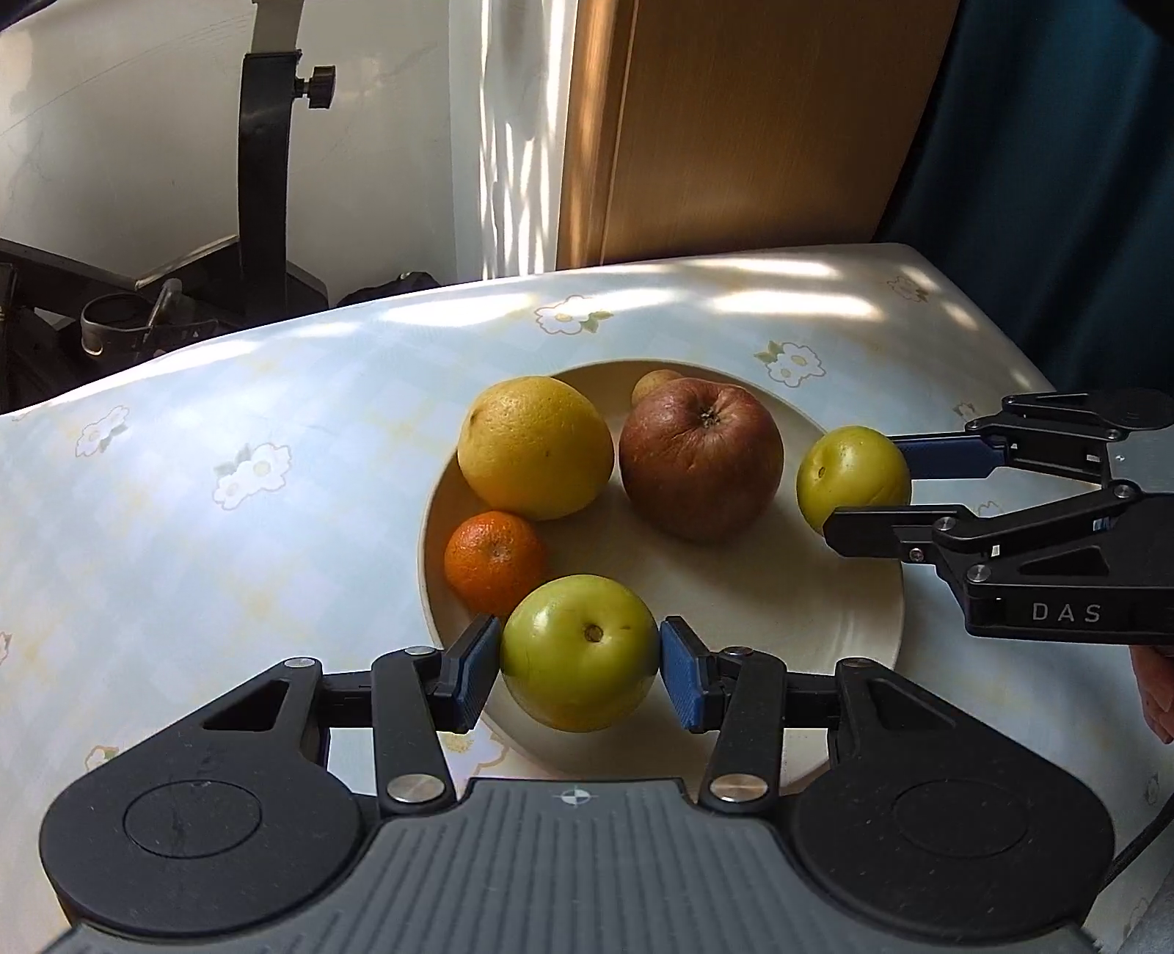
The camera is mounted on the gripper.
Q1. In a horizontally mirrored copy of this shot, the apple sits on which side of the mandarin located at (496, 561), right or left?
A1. left

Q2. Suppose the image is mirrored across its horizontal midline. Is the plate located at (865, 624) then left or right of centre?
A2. right

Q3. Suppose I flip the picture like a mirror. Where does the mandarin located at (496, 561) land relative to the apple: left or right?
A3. right

